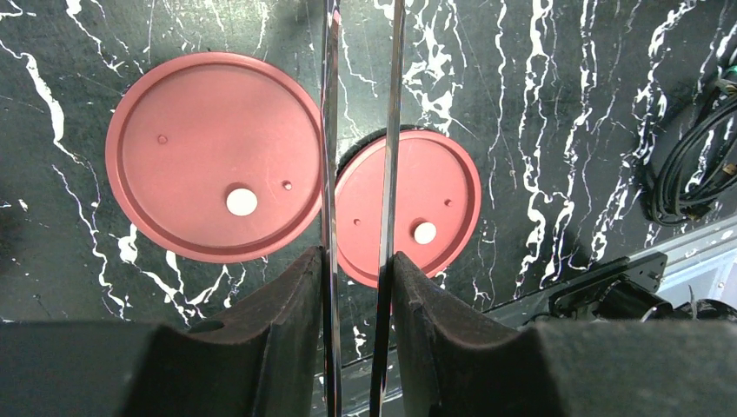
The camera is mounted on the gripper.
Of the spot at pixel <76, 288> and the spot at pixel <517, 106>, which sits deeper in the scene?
spot at pixel <517, 106>

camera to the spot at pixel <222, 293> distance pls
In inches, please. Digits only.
11.9

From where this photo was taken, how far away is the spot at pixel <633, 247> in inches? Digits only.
19.3

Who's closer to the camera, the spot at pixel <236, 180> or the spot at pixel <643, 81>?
spot at pixel <236, 180>

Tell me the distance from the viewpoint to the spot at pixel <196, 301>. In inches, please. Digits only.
11.7

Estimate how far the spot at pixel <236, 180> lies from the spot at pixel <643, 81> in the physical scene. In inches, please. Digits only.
16.1

